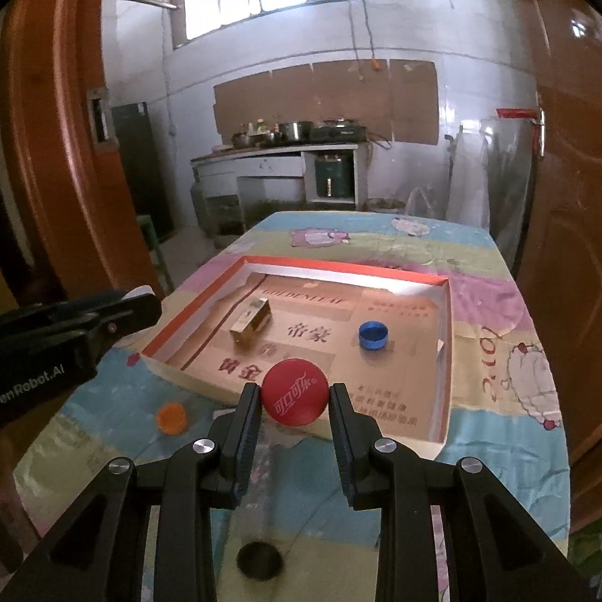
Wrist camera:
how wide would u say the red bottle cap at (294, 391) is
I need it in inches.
1.1 in.
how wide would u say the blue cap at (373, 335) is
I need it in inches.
1.2 in.
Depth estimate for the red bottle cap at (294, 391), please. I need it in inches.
4.5 in.
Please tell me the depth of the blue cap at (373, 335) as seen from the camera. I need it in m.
0.281 m.
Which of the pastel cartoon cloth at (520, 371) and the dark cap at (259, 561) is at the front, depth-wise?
The dark cap.
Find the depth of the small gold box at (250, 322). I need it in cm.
31.6 cm.
